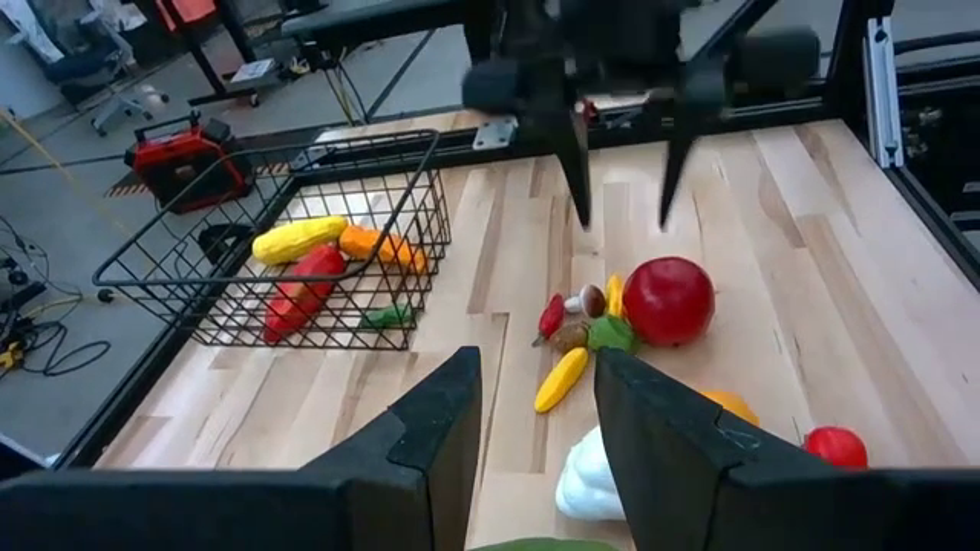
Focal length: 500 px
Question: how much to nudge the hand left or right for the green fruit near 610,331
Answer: 8.0 cm to the right.

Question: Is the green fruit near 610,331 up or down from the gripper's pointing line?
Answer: Down.

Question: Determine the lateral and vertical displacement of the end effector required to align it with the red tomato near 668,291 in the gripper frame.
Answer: 11.8 cm to the right; 7.8 cm down.

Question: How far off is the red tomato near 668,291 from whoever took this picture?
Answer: ~36.8 cm.

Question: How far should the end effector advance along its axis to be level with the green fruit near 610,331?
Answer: ~25.6 cm.

